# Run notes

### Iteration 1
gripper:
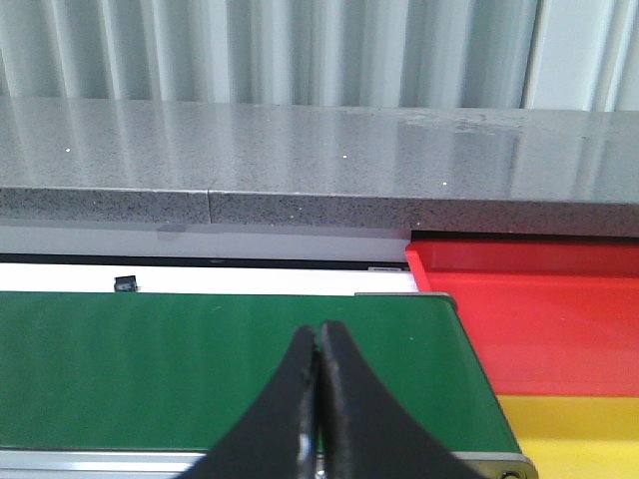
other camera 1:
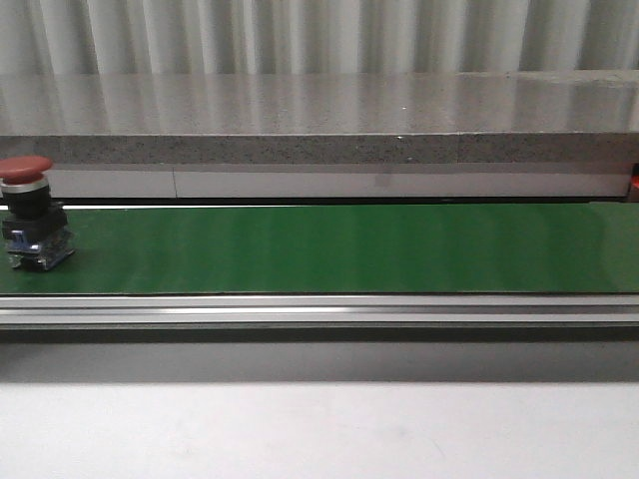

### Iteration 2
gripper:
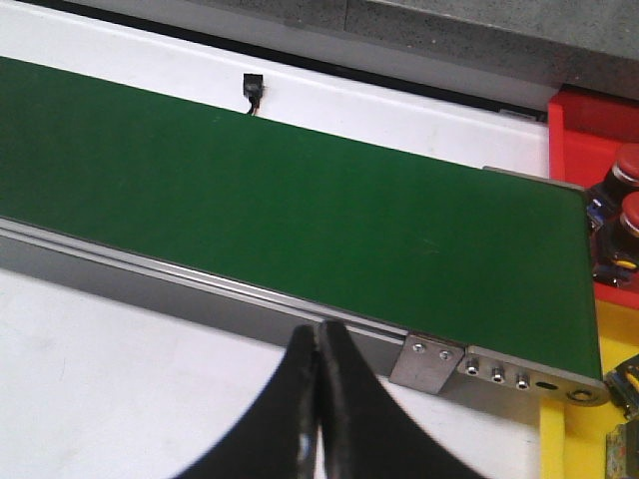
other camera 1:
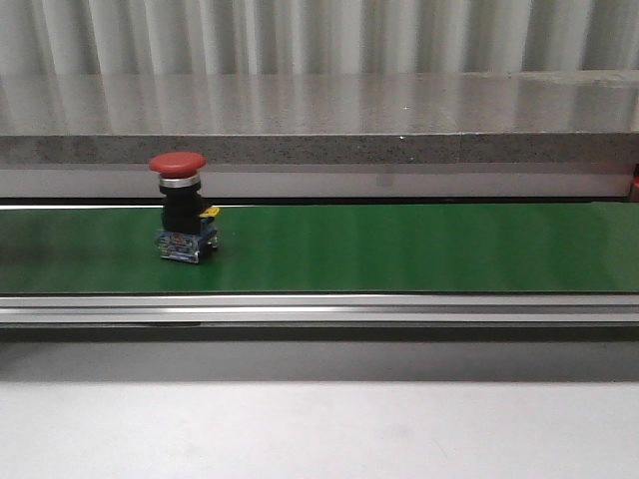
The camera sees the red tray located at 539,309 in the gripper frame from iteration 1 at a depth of 19.1 inches.
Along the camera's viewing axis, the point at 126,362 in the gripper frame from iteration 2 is 13.1 inches out.
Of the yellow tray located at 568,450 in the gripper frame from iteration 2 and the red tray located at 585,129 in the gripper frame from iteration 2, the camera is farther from the red tray.
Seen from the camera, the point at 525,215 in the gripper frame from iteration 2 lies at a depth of 13.6 inches.
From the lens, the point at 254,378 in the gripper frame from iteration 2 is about 13.1 inches away.
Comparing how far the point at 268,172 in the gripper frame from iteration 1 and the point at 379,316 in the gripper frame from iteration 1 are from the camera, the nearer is the point at 379,316 in the gripper frame from iteration 1.
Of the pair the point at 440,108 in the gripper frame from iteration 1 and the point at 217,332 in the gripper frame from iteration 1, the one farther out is the point at 440,108 in the gripper frame from iteration 1.
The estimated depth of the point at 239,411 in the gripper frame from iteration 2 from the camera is 12.5 inches.
